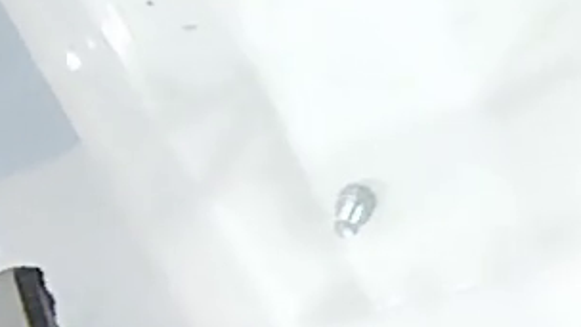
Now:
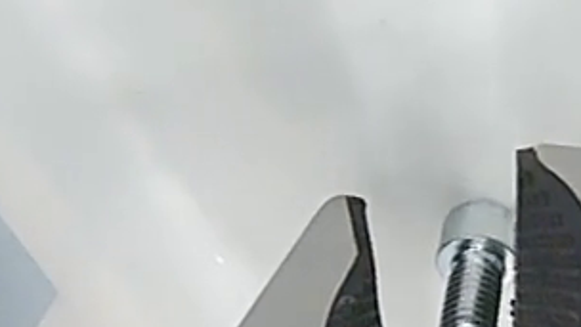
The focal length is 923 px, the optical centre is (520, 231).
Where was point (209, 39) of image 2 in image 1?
[234, 128]
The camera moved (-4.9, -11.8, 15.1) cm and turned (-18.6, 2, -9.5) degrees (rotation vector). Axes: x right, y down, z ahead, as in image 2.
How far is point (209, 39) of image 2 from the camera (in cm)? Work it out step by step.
Same point in image 1: (234, 128)
Lens distortion: small
Corrected for the turn = (234, 128) rotated by (18.6, -2, 9.5) degrees = (216, -258)
Shift in y = -258 - 39 = -297 px
Pixels from centre = -258 - 231 = -489 px
Depth = (focal length · move down - pixels from centre · move ahead) / shift = (923 · (-11.8) - (-489) · 15.1) / (-297) = (-10891.4 - (-7383.9)) / (-297) = -3507.5 / (-297) = 11.8 cm
